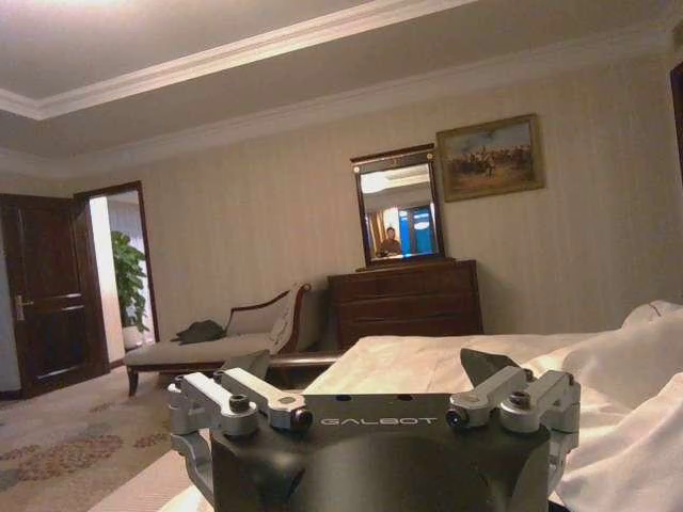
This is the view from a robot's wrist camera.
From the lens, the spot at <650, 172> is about 308.0 centimetres away.
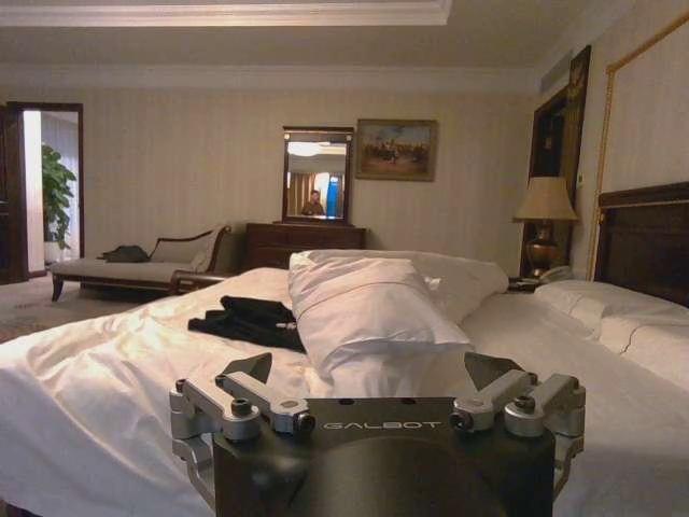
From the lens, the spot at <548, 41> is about 336.6 centimetres away.
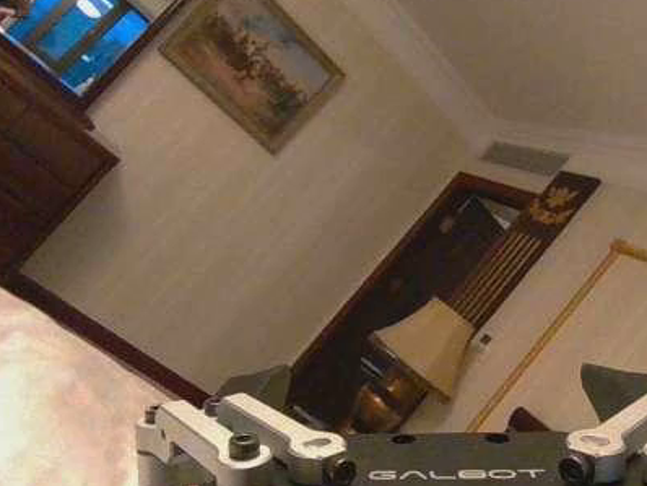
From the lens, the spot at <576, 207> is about 281.4 centimetres away.
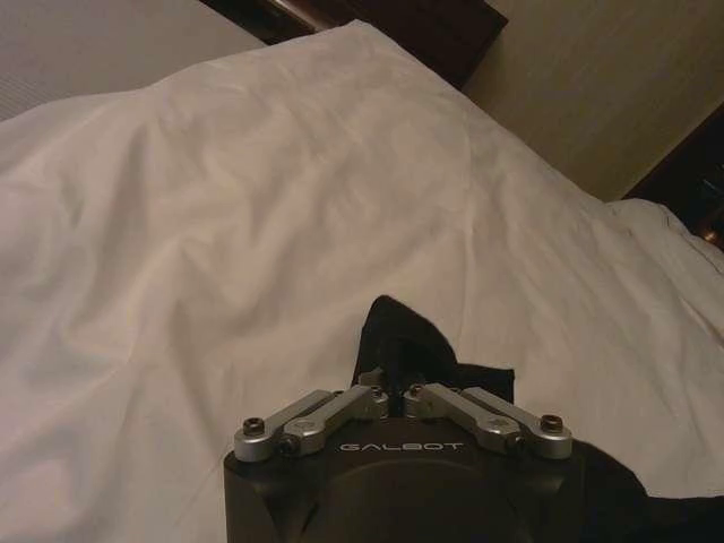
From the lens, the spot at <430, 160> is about 69.6 centimetres away.
